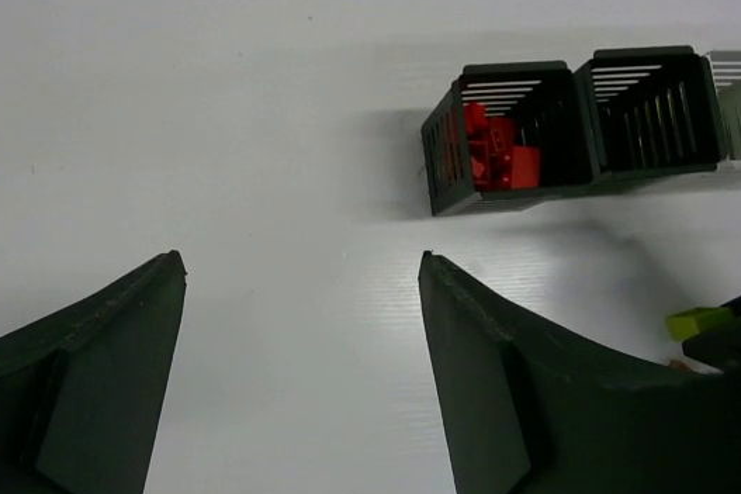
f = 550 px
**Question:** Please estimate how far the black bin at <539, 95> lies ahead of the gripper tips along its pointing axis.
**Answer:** Roughly 0.22 meters ahead of the tips.

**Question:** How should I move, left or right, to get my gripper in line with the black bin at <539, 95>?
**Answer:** I'm going with right.

